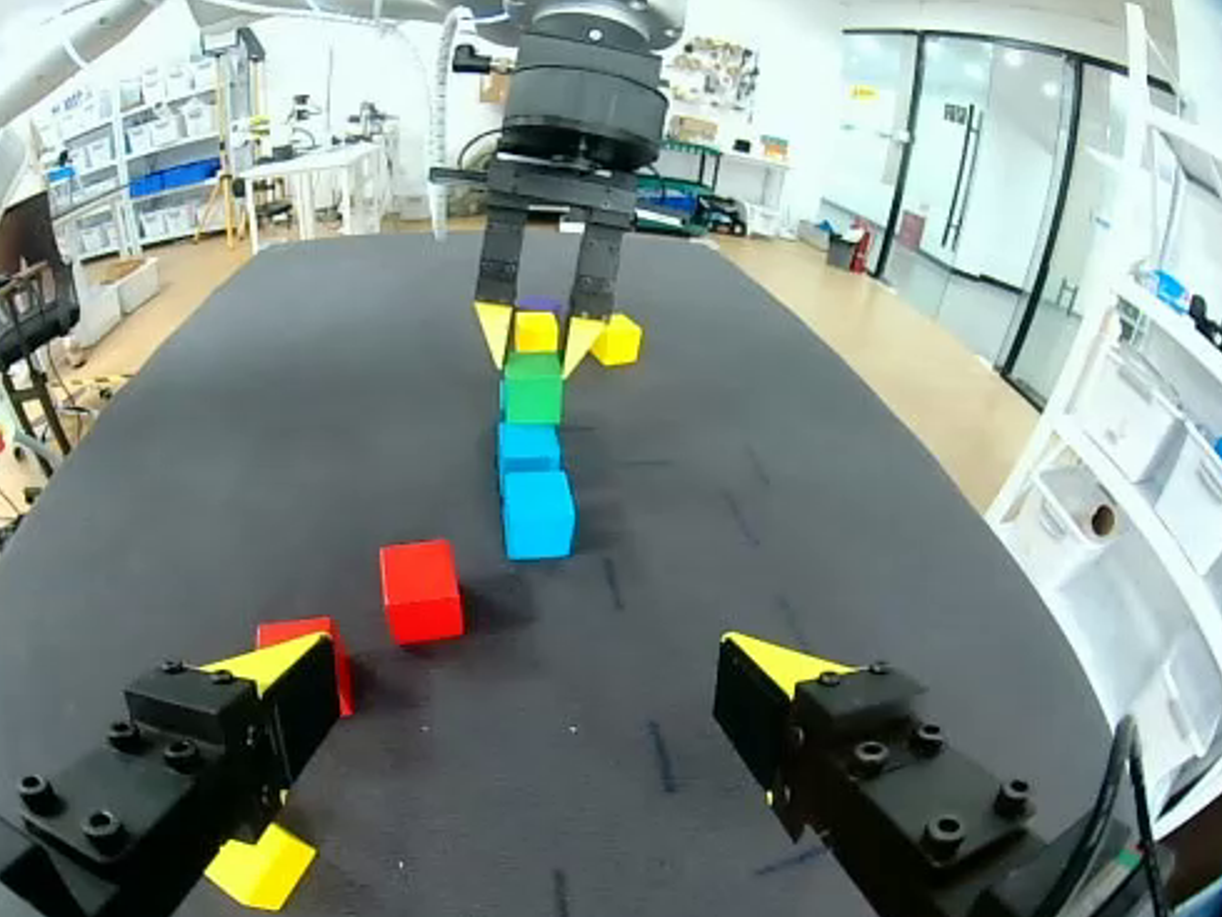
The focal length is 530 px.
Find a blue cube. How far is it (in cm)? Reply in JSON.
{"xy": [538, 500], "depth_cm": 24.2}
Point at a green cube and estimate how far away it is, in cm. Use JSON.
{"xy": [533, 376], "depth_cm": 27.3}
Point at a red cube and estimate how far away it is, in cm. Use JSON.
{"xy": [421, 598], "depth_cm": 19.4}
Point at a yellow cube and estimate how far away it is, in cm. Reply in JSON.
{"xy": [615, 348], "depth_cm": 40.4}
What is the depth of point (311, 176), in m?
2.47
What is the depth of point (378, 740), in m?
0.17
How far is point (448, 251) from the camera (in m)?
0.63
